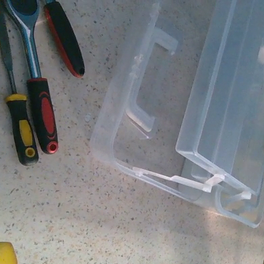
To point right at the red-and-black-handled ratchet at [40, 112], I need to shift 8.6 centimeters left and 0.8 centimeters up.
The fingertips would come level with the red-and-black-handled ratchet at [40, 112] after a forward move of 15.3 centimeters.
